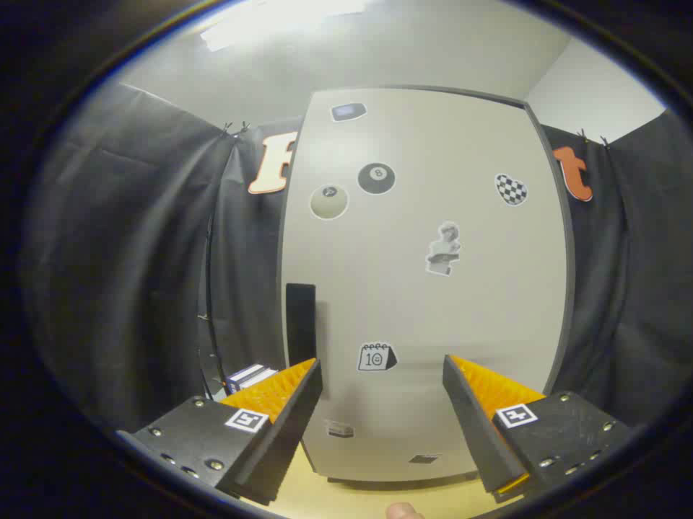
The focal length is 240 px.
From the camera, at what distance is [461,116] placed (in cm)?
22.9

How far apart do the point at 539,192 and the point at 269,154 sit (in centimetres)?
86.9

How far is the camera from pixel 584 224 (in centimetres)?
51.9

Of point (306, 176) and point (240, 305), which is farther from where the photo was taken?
point (240, 305)

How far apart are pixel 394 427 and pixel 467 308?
186mm

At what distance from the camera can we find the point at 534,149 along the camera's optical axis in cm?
20.3

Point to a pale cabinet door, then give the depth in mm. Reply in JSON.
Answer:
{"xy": [421, 287], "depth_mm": 222}

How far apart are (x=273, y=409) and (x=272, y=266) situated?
708mm

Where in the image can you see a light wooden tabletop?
(349,497)

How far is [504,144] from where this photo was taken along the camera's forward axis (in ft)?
0.70

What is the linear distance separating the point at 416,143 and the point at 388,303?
213mm

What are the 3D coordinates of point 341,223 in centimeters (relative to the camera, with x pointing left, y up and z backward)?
(0.6, 4.3, -24.7)

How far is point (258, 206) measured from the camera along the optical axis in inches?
30.93

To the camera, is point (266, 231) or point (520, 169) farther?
point (266, 231)

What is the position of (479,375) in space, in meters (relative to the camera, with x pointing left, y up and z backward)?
(-0.072, -0.075, -0.101)

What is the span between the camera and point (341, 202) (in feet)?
0.82

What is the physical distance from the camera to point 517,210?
20.5cm

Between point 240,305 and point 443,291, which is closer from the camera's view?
point 443,291

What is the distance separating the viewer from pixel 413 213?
9.10 inches
